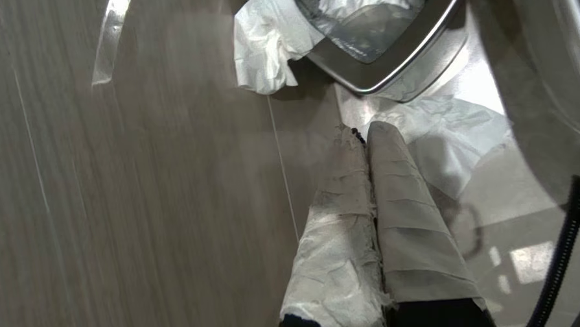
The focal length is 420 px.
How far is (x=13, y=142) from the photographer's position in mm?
247

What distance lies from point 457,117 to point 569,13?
44.4cm

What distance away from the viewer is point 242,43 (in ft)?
1.662

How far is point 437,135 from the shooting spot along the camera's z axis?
2.471 feet

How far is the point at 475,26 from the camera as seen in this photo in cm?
70.7

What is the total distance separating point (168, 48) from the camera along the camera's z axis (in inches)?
15.32

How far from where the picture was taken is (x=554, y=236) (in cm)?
64.6

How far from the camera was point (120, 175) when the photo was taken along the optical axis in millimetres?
312

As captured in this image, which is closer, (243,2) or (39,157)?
(39,157)

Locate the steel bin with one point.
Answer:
(427, 46)

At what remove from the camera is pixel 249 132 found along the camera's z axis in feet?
1.637

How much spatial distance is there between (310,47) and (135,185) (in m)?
0.268

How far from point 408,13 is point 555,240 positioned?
1.452 feet

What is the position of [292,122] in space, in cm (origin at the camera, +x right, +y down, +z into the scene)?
(0.3, -5.9, 61.5)

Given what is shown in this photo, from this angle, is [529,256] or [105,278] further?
[529,256]

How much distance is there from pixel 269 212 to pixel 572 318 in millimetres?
523

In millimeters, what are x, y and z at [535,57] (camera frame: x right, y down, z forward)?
(395, -171, 658)

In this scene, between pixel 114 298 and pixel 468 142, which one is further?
pixel 468 142
